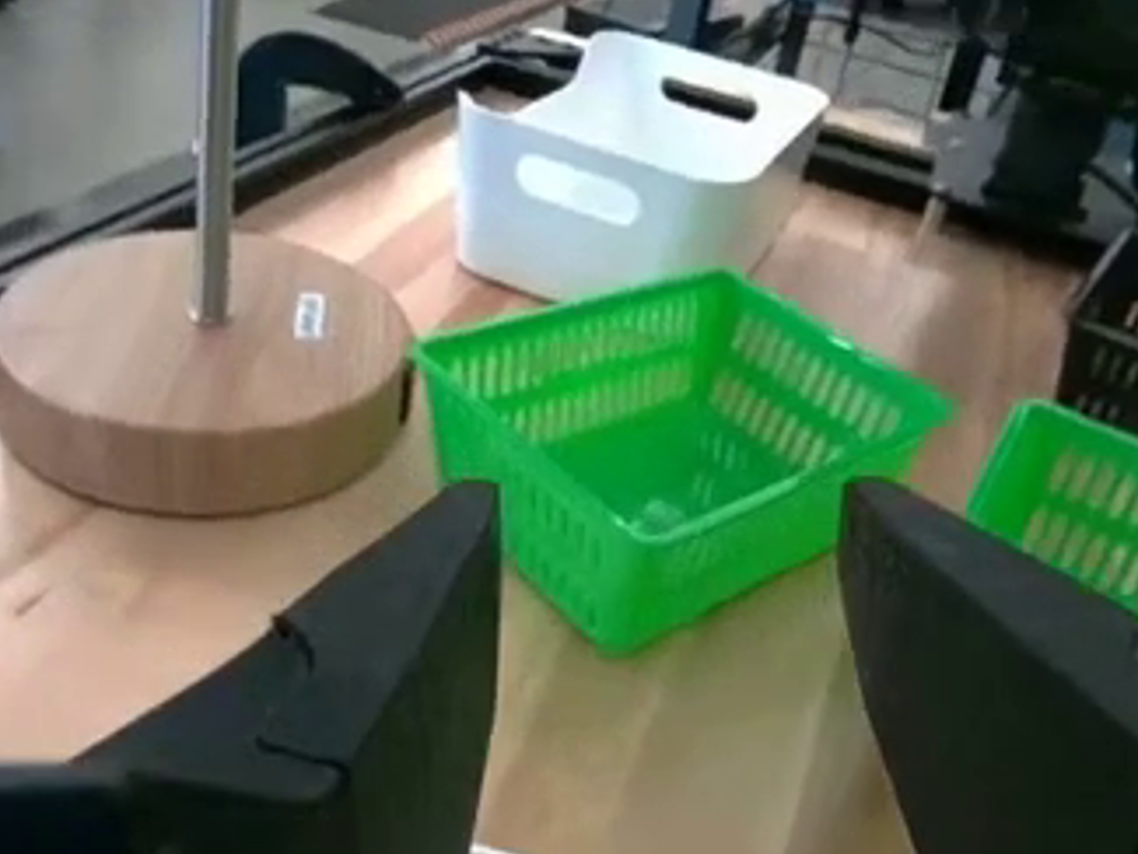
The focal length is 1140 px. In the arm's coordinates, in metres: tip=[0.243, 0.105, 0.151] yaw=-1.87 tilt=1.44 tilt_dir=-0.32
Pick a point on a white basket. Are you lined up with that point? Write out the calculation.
White basket: at (625, 190)
Spot straight below the gripper: below the image
Gap right in the image ≈ 0.024 m
Gap up in the image ≈ 0.363 m
Image right, in the arm's axes = (cos(yaw), sin(yaw)) = (cos(-1.87), sin(-1.87)) = (-0.295, -0.956)
Image up, in the arm's axes = (-sin(yaw), cos(yaw)) = (0.956, -0.295)
Move = gap right * image right + gap up * image up = 0.024 * (-0.295, -0.956) + 0.363 * (0.956, -0.295) = (0.340, -0.130) m
New position = tip + move = (0.243, 0.105) + (0.340, -0.130) = (0.583, -0.025) m
Distance to move = sqrt(0.340^2 + (-0.130)^2) = 0.364 m
Lined up (within 0.02 m)? 0.364 >= 0.02, so no
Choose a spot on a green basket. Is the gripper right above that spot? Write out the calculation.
Green basket: at (663, 414)
Spot straight below the gripper: below the image
Gap right in the image ≈ 0.051 m
Gap up in the image ≈ 0.299 m
Image right, in the arm's axes = (cos(yaw), sin(yaw)) = (cos(-1.87), sin(-1.87)) = (-0.295, -0.956)
Image up, in the arm's axes = (-sin(yaw), cos(yaw)) = (0.956, -0.295)
Move = gap right * image right + gap up * image up = 0.051 * (-0.295, -0.956) + 0.299 * (0.956, -0.295) = (0.271, -0.137) m
New position = tip + move = (0.243, 0.105) + (0.271, -0.137) = (0.514, -0.032) m
Distance to move = sqrt(0.271^2 + (-0.137)^2) = 0.304 m
Lined up (within 0.02 m)? 0.304 >= 0.02, so no
